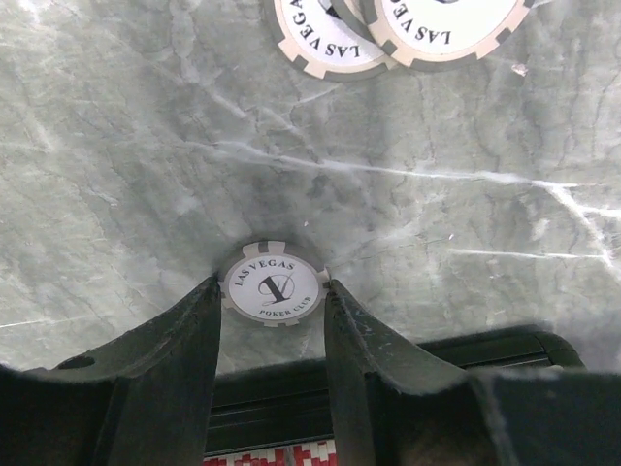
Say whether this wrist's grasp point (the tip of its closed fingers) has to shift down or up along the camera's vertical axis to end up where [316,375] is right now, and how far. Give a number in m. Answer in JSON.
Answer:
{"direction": "down", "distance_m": 0.042}

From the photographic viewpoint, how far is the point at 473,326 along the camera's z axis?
177 millimetres

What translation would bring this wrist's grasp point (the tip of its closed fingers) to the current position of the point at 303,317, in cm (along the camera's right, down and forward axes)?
(1.0, 1.5, 1.6)

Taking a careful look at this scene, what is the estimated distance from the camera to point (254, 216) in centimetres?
13.3

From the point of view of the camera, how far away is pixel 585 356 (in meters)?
0.199

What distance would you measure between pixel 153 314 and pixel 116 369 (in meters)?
0.095

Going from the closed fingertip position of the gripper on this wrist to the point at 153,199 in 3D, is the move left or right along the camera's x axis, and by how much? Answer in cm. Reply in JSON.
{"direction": "left", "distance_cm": 3.5}

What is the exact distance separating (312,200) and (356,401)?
0.233ft

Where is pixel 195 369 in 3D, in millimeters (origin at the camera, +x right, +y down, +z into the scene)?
(-26, 31, 94)

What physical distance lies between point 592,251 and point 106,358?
0.532 feet

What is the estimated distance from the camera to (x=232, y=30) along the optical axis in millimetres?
99

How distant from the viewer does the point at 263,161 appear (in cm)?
12.1

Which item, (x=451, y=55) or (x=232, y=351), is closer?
(x=451, y=55)

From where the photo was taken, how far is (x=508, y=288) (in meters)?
0.164

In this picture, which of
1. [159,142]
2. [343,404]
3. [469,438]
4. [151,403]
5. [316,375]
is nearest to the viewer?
[469,438]

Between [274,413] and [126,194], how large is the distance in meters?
0.103

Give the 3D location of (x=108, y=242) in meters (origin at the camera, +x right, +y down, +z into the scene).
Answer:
(-0.067, 0.003, 0.134)

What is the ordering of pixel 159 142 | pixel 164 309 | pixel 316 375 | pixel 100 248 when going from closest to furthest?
pixel 159 142
pixel 100 248
pixel 164 309
pixel 316 375

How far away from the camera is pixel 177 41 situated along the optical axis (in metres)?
0.099

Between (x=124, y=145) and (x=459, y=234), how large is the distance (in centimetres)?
11.0

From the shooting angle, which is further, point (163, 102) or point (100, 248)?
point (100, 248)

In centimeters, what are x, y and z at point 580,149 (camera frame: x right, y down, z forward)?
(8.1, -2.5, 12.8)

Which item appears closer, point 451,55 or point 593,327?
point 451,55

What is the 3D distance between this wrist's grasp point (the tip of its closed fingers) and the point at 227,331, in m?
0.034

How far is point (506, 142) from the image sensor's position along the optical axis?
0.124m

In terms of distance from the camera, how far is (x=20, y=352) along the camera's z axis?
6.50 inches

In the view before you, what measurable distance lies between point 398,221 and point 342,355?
2.40 inches
